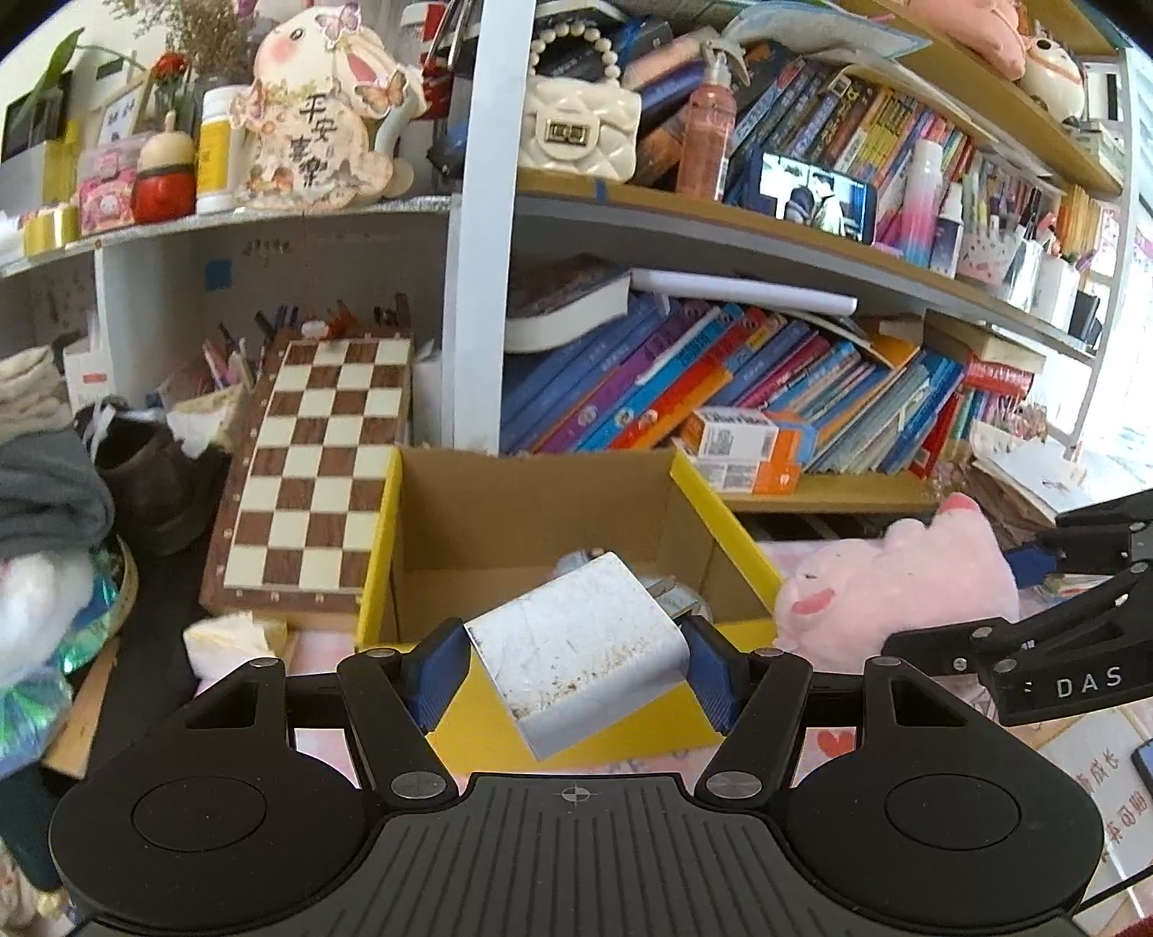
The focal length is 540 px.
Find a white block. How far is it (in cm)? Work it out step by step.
Location: (586, 649)
Opposite edges: (499, 694), (662, 611)
Size in pixels = sqrt((662 - 499)**2 + (694 - 611)**2) = 183 px
True size ~ 4.7 cm
Depth = focal length * true size / size in pixels = 540 * 4.7 / 183 = 13.9 cm
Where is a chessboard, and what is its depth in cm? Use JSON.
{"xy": [294, 532], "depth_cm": 36.3}
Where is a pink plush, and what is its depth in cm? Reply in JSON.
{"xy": [855, 593], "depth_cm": 18.8}
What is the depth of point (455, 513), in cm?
43.5
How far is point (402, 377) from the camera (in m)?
0.455
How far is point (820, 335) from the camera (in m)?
0.551
